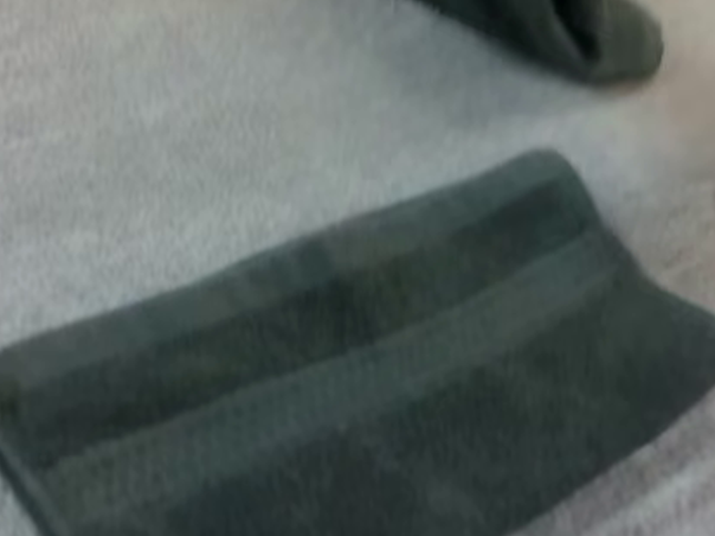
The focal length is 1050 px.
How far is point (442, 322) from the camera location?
407mm

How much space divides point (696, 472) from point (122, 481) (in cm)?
22.6

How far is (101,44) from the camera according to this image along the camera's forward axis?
0.417m

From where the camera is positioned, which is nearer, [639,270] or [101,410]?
[101,410]

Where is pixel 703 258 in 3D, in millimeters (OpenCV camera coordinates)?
(159, -5, 481)

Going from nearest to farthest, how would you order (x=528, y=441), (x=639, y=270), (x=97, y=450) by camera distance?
(x=97, y=450)
(x=528, y=441)
(x=639, y=270)

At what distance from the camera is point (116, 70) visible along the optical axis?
0.414 metres

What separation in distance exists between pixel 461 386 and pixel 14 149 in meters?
0.180

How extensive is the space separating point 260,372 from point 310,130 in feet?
0.376

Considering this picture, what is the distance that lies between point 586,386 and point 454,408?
2.46 inches

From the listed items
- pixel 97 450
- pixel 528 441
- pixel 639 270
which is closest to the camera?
pixel 97 450

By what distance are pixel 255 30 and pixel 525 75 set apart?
0.131 metres

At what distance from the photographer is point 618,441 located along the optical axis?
40.8cm

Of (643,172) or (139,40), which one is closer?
(139,40)

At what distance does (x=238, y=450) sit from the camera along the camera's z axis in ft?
1.146

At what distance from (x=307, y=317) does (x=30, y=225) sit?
0.099 m

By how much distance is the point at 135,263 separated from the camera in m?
0.374

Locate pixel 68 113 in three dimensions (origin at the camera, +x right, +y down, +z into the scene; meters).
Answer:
(-0.105, -0.056, 0.396)

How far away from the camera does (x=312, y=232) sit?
40.8 centimetres

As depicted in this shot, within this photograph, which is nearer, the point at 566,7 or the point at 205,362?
the point at 205,362

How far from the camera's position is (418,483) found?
36.7 cm

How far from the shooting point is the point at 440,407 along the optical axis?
1.270 feet

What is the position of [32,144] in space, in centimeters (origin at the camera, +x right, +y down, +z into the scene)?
(-11.4, -4.3, 38.3)
